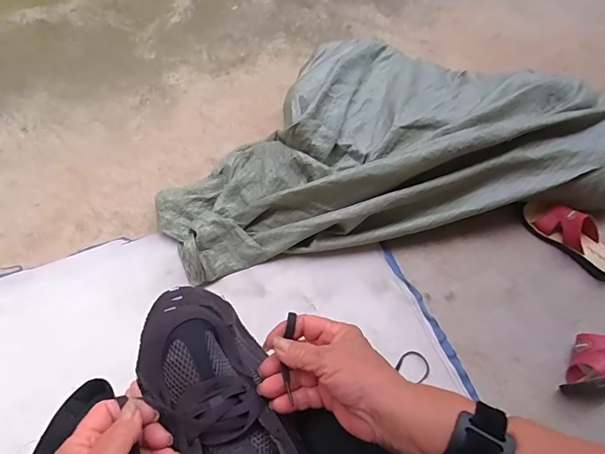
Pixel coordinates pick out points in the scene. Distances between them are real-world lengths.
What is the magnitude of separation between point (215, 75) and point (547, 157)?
94.4 cm

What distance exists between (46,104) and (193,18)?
0.58m

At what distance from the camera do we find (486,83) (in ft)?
3.56

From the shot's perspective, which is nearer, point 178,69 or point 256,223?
point 256,223

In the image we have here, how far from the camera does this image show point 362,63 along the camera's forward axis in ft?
3.31

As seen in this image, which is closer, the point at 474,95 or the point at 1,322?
the point at 1,322

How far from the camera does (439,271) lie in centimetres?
93.3

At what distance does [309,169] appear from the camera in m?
0.88

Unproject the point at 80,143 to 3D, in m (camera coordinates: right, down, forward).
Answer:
(-0.591, -0.221, 1.055)

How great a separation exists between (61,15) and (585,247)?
5.706 ft

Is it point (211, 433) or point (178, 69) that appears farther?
point (178, 69)

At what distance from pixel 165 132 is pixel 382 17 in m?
0.88

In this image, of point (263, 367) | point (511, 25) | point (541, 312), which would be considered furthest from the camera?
point (511, 25)

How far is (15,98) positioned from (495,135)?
50.74 inches

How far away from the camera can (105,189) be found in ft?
3.23

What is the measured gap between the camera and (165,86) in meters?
1.21

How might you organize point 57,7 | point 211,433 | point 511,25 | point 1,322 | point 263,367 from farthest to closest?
point 57,7, point 511,25, point 1,322, point 263,367, point 211,433

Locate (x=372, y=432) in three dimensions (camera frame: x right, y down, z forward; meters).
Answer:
(0.051, 0.149, 0.297)

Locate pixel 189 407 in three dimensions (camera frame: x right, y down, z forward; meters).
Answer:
(-0.089, 0.142, 0.314)

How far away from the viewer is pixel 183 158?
42.06 inches

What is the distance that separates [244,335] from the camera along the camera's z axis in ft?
1.74

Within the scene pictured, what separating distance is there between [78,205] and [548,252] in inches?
44.23

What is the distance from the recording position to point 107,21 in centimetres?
136.6
